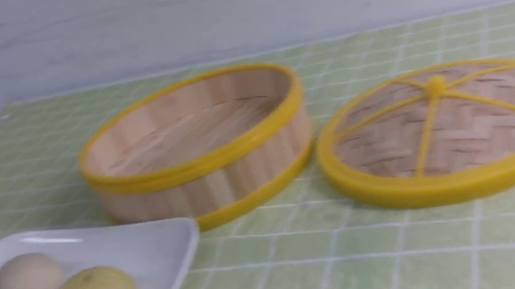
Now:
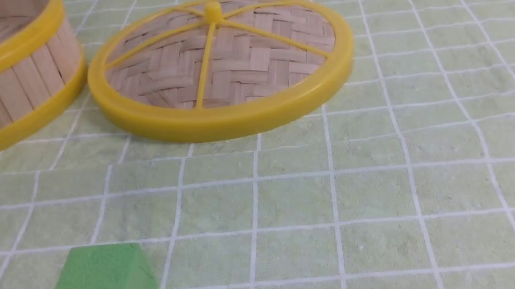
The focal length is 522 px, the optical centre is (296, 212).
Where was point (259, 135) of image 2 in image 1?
[478, 201]
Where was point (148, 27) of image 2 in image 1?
[369, 102]
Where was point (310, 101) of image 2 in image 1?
out of view
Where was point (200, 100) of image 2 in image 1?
[420, 169]
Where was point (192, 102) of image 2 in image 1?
[412, 172]
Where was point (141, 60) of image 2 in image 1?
[363, 133]
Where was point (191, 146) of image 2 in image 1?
[408, 212]
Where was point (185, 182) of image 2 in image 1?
[404, 248]
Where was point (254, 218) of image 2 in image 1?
[474, 288]
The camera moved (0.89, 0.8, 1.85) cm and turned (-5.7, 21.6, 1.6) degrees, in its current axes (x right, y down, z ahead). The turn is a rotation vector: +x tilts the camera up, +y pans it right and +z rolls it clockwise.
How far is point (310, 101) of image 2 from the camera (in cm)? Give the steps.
Match in image 1: out of view, so can't triangulate
Depth by eye ≈ 39.9 cm
